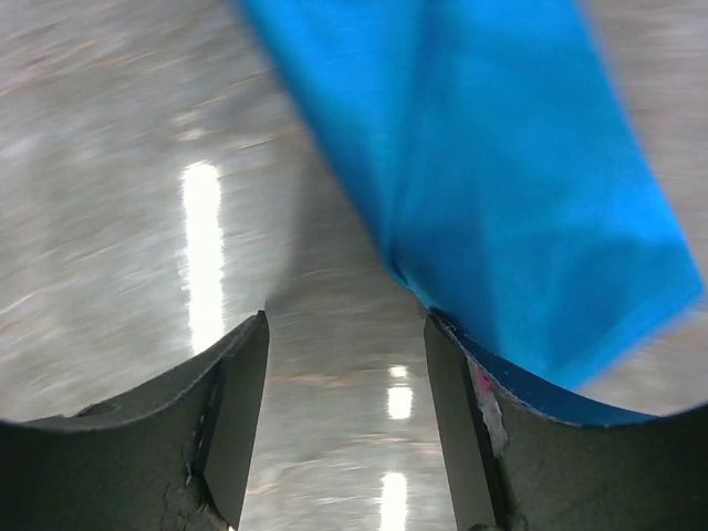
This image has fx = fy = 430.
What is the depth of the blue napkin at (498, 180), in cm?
14.2
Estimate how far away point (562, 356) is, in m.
0.158
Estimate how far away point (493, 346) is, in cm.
15.7
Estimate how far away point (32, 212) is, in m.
0.148
